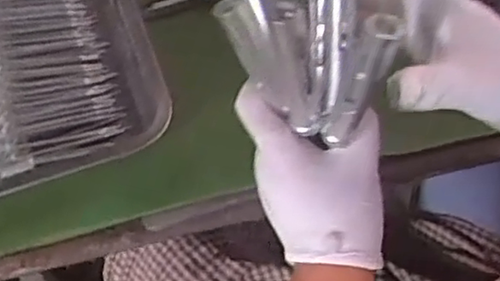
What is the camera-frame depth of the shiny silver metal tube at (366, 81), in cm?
34.3
